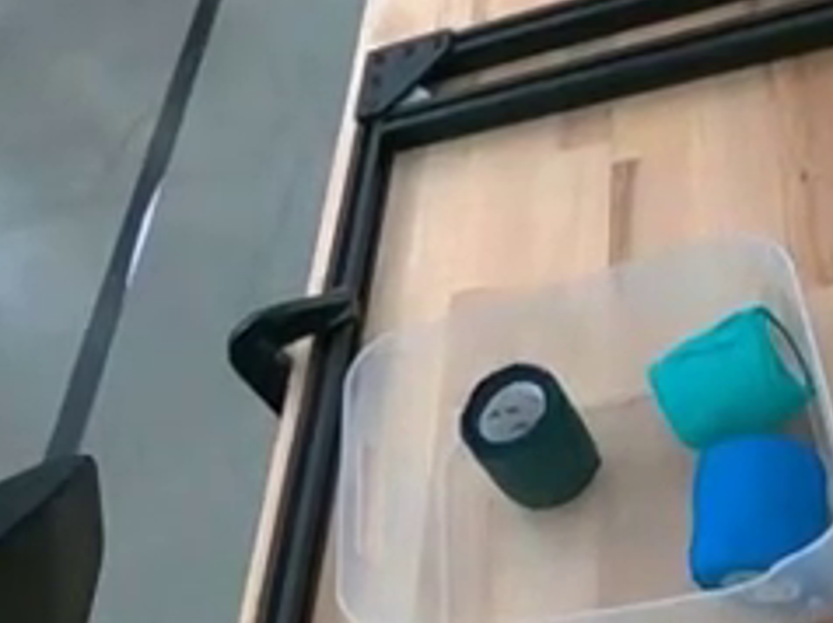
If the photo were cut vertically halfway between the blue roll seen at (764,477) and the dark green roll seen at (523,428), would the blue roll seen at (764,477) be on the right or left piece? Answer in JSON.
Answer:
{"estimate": "right"}
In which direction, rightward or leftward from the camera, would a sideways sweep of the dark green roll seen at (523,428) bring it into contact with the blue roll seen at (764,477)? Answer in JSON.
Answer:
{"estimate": "rightward"}
